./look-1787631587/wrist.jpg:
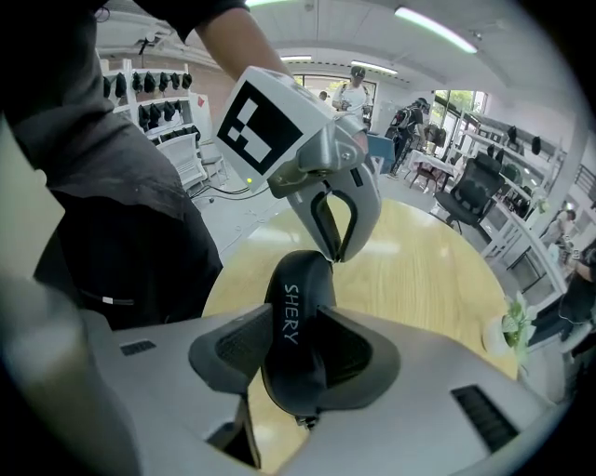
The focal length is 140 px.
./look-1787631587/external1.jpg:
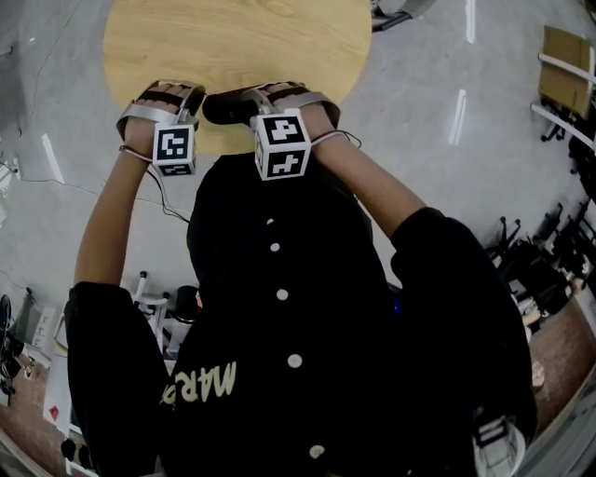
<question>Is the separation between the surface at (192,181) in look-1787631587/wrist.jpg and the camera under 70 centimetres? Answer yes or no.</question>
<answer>no</answer>
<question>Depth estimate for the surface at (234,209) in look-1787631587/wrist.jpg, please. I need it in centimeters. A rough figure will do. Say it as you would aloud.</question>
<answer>one hundred sixty-one centimetres</answer>
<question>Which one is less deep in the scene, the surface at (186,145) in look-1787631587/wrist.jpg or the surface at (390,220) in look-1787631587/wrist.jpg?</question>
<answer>the surface at (390,220) in look-1787631587/wrist.jpg</answer>
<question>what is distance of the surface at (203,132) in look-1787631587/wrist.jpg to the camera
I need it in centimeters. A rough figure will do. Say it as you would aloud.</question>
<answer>one hundred eighty-five centimetres</answer>
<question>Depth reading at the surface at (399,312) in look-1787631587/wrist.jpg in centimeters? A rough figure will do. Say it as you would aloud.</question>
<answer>fifteen centimetres</answer>
